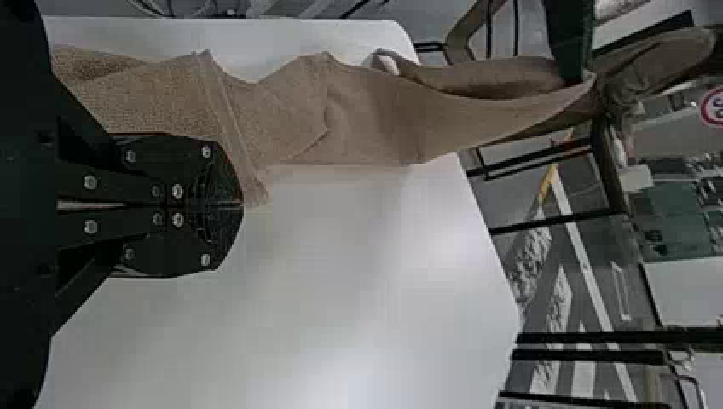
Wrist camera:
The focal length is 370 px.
Input: If I'm looking through this camera, how far away is the spot at pixel (478, 253), in meters?
Output: 0.64 m
Input: Give me the depth of the spot at pixel (391, 271). Measure in meters.
Output: 0.44 m
Input: The spot at pixel (621, 275) — depth, in meters?
Output: 7.45 m
Input: What depth does the camera see the spot at pixel (519, 309) at, in meters?
Output: 2.90 m
